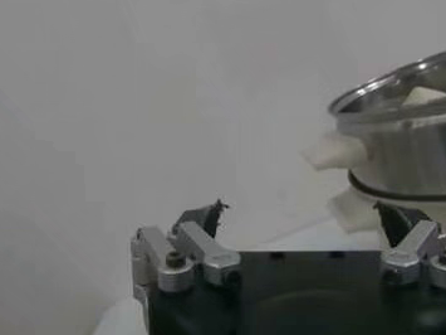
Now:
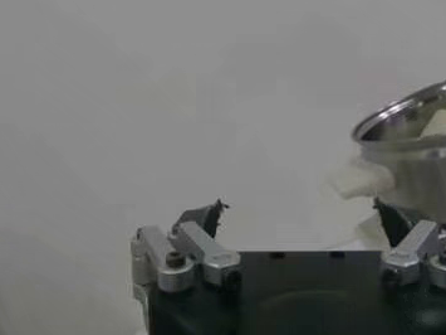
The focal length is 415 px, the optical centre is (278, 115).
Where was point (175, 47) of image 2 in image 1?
[152, 19]
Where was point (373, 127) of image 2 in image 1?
[350, 103]
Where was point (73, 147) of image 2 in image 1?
[45, 120]
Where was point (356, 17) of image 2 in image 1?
out of view
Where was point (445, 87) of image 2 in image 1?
[423, 66]
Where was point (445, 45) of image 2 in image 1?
[425, 27]
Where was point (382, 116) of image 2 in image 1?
[360, 92]
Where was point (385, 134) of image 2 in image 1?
[361, 109]
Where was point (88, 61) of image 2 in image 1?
[61, 30]
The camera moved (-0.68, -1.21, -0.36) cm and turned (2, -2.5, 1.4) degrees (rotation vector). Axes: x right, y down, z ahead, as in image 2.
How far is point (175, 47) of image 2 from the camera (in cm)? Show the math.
Match in image 1: (152, 19)
Lens distortion: small
With the camera's turn undone = (152, 19) rotated by (-2, 2.5, -1.4) degrees = (170, 38)
Disparity in y = 38 − 47 = -9 px, too small to triangulate
Estimated depth ≈ 62.0 cm
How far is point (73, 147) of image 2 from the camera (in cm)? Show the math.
Match in image 1: (45, 120)
Lens distortion: small
With the camera's turn undone = (45, 120) rotated by (-2, 2.5, -1.4) degrees = (68, 140)
Disparity in y = 140 − 147 = -7 px, too small to triangulate
Estimated depth ≈ 61.8 cm
